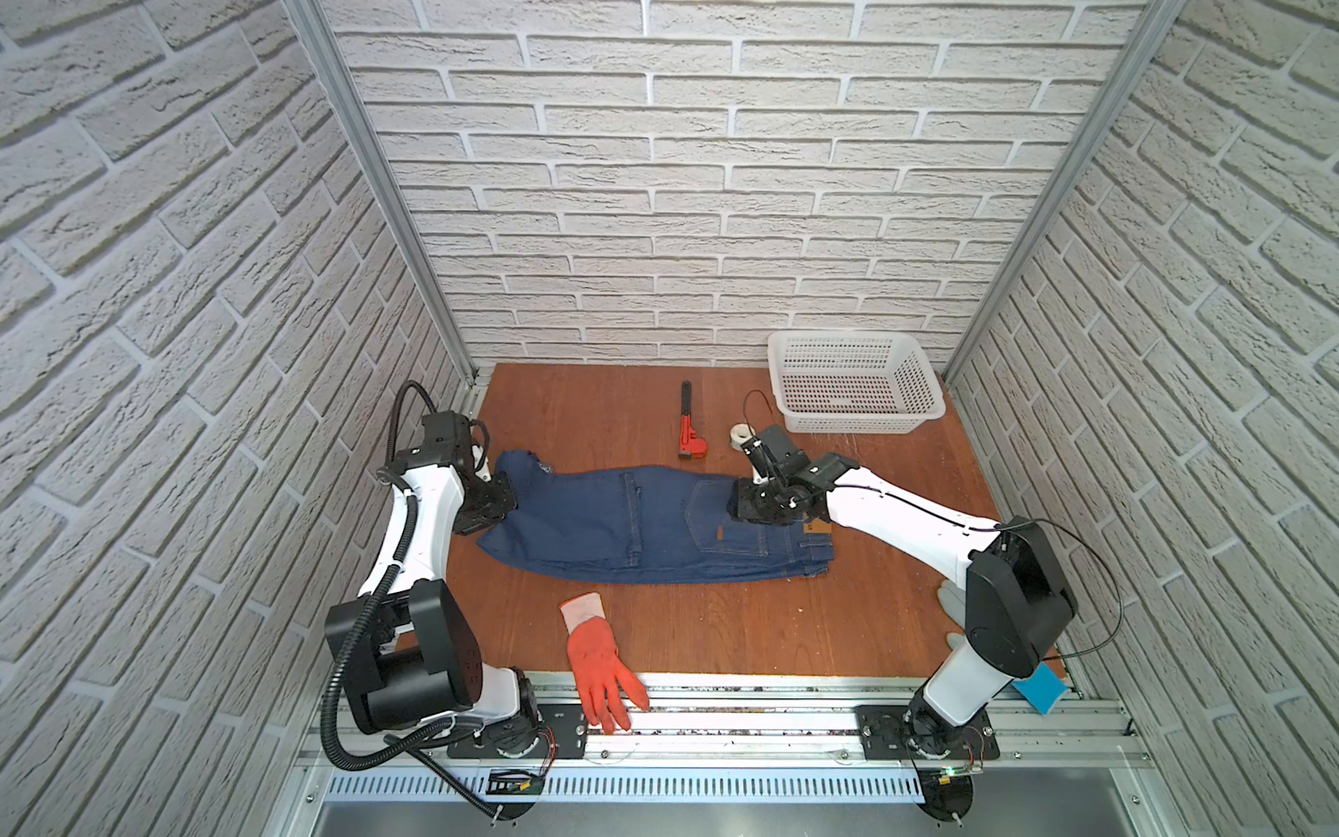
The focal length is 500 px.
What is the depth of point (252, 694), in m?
0.647
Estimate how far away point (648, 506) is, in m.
0.993
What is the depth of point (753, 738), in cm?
76.2
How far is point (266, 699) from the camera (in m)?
0.666
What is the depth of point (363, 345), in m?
0.864
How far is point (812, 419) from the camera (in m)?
1.069
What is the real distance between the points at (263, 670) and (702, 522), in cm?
68.0
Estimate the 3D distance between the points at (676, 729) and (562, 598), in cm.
28.1
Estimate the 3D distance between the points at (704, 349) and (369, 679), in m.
0.954
